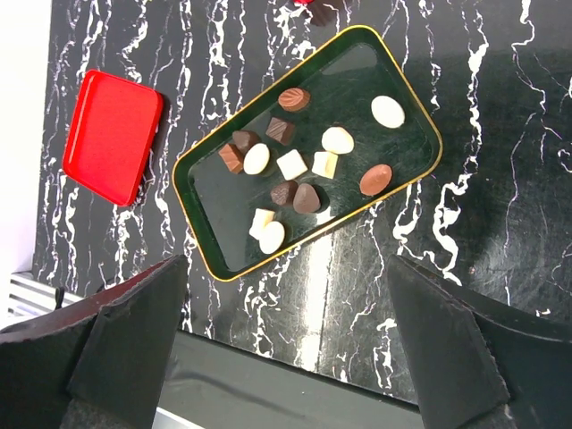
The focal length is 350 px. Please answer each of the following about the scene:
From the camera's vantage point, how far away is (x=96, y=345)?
82 mm

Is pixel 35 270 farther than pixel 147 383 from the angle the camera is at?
Yes

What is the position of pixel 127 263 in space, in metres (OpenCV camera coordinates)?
(-0.257, 0.071, 0.553)

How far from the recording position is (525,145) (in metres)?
0.324

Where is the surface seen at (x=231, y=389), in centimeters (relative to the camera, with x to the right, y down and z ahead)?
(-7.8, 22.8, 46.4)

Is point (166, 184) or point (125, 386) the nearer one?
point (125, 386)

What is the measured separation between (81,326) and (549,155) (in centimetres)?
37.9

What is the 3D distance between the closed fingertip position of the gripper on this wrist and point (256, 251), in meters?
0.300

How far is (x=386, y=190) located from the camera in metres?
0.374

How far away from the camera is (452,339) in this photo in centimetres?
9.1

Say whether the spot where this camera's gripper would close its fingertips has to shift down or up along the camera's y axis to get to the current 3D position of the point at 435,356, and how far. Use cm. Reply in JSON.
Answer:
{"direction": "down", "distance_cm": 2.1}

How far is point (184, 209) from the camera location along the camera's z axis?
47.2 cm

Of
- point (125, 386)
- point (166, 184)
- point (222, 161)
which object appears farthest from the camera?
point (166, 184)

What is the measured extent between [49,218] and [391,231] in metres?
0.616

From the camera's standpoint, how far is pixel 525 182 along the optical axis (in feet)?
1.063

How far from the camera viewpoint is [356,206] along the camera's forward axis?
39.0 centimetres

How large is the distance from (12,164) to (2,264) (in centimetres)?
19.6

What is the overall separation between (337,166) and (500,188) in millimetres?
164

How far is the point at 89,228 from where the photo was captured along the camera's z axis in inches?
23.35

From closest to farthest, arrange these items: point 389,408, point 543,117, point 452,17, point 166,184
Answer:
point 543,117
point 452,17
point 389,408
point 166,184

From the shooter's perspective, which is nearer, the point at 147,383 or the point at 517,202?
the point at 147,383

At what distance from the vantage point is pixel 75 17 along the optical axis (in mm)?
612

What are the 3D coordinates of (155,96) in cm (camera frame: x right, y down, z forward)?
(-19.6, -17.8, 51.0)

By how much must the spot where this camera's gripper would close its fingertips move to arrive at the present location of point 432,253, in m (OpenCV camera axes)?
(0.149, 0.017, 0.210)

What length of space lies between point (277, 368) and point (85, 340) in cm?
39.2

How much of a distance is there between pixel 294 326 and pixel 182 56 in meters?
0.408

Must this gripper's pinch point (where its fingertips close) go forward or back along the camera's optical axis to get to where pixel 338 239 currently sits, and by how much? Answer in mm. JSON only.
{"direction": "forward", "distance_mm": 254}
